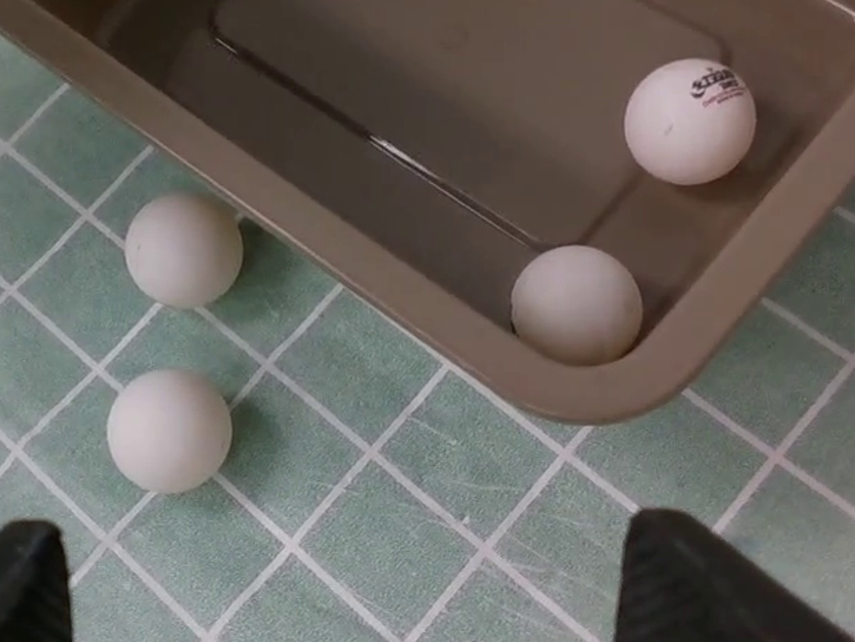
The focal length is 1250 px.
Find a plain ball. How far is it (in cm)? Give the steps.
Position in the image: (576, 294)
Edges: (512, 305), (642, 305)
Apparent size = 642 - 512 = 130 px
Actual size ≈ 3.9 cm
Depth = focal length * actual size / apparent size = 1250 * 3.9 / 130 = 37.5 cm
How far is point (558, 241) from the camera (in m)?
0.42
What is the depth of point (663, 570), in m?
0.10
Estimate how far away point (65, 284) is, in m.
0.46
